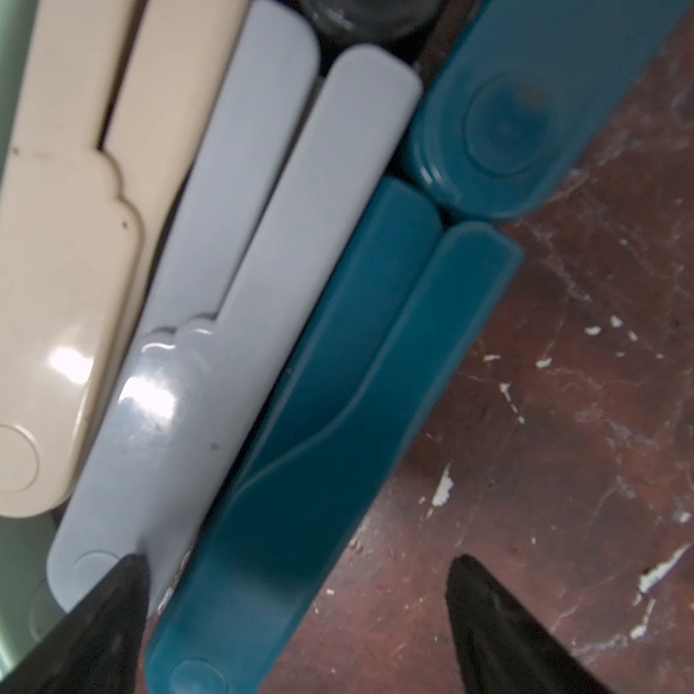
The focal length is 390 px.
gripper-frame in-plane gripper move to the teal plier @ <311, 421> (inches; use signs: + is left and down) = -0.1, -1.4
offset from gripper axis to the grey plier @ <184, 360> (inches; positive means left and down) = 1.0, -1.9
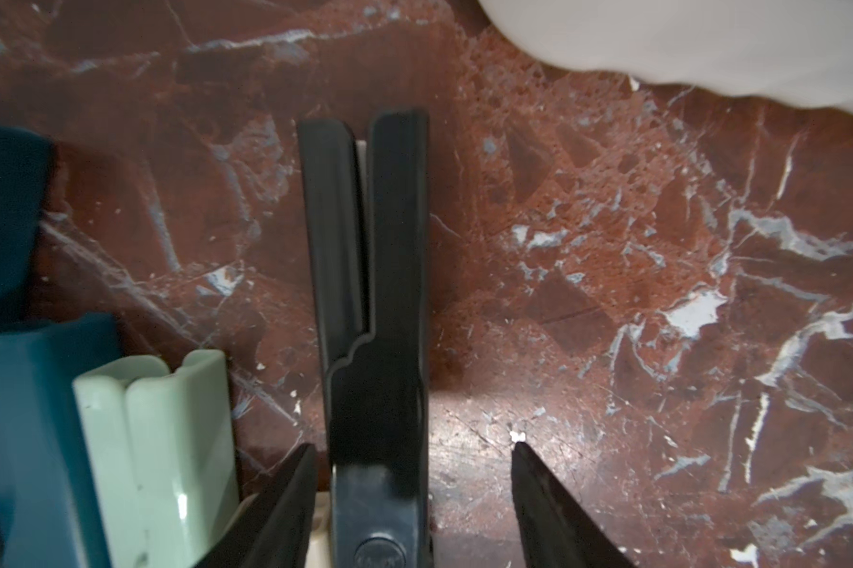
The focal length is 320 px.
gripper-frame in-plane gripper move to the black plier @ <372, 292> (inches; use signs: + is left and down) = 0.4, -1.7
